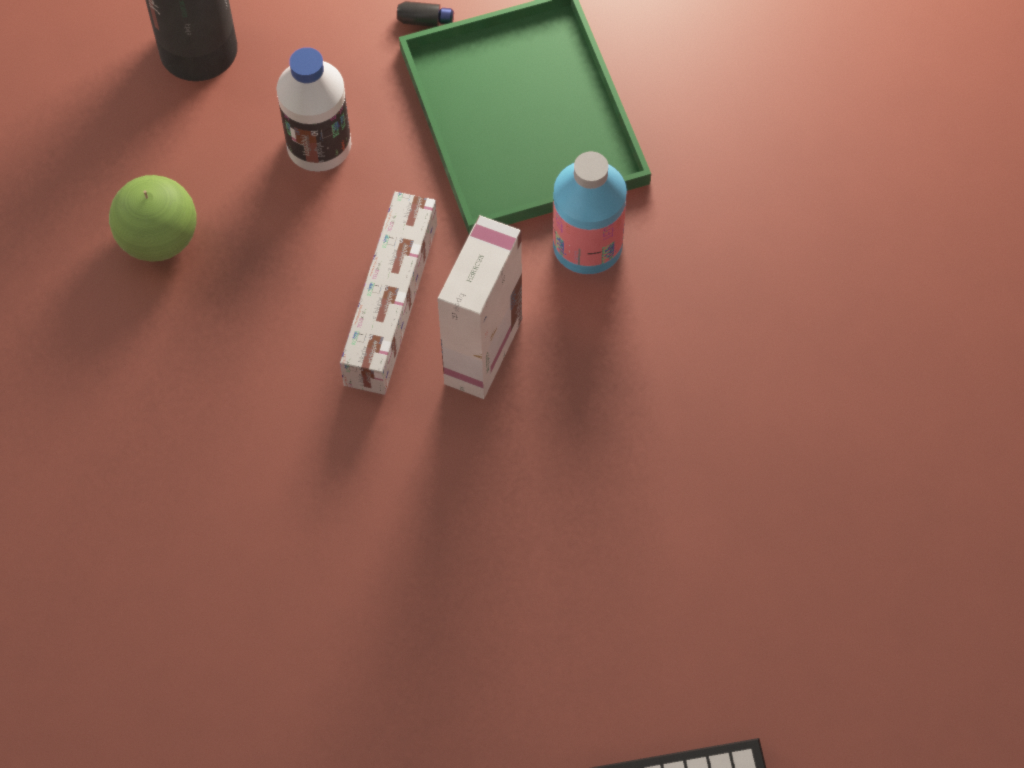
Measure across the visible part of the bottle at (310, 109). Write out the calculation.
Actual size: about 6.0 cm
Opposite edges: (281, 114), (346, 104)
Size in the image = sqrt((346 - 281)^2 + (114 - 104)^2) = 66 px
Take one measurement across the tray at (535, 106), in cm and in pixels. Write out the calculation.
Actual size: about 18.2 cm
Opposite edges: (435, 144), (611, 78)
Size in the image = sqrt((611 - 435)^2 + (144 - 78)^2) = 188 px
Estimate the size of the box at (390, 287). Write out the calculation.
Actual size: about 18.6 cm
Opposite edges: (359, 388), (418, 197)
Size in the image = sqrt((418 - 359)^2 + (388 - 197)^2) = 200 px
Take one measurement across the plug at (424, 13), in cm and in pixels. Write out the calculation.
Actual size: about 5.4 cm
Opposite edges: (397, 11), (453, 16)
Size in the image = sqrt((453 - 397)^2 + (16 - 11)^2) = 56 px
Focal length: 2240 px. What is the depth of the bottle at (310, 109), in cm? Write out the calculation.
Depth = focal length * actual size / size in the image = 2240 * 6.0 / 66 = 203.6 cm
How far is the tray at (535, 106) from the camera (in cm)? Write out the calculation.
Depth = focal length * actual size / size in the image = 2240 * 18.2 / 188 = 216.9 cm
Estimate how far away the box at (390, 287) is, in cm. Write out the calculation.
Depth = focal length * actual size / size in the image = 2240 * 18.6 / 200 = 208.3 cm
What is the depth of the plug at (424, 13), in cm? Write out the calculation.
Depth = focal length * actual size / size in the image = 2240 * 5.4 / 56 = 216.0 cm
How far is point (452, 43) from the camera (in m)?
2.166
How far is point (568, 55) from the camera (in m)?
2.158
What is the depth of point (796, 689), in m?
1.871
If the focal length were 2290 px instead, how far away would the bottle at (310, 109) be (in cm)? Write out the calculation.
Depth = focal length * actual size / size in the image = 2290 * 6.0 / 66 = 208.2 cm
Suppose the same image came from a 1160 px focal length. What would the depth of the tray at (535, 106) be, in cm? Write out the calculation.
Depth = focal length * actual size / size in the image = 1160 * 18.2 / 188 = 112.3 cm
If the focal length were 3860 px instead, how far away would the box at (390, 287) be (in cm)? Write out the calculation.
Depth = focal length * actual size / size in the image = 3860 * 18.6 / 200 = 359.0 cm
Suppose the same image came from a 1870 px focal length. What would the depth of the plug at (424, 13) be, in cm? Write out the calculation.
Depth = focal length * actual size / size in the image = 1870 * 5.4 / 56 = 180.3 cm
